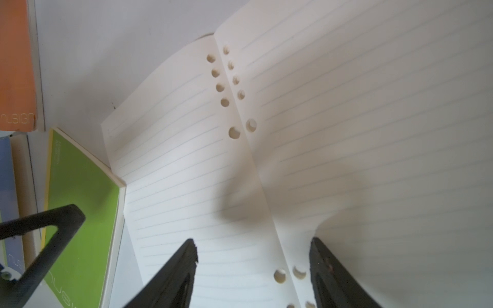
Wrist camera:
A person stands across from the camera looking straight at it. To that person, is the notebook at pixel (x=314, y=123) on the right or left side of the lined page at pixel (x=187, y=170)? Left
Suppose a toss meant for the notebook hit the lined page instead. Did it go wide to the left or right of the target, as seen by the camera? Left
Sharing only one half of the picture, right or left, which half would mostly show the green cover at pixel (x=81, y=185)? Left
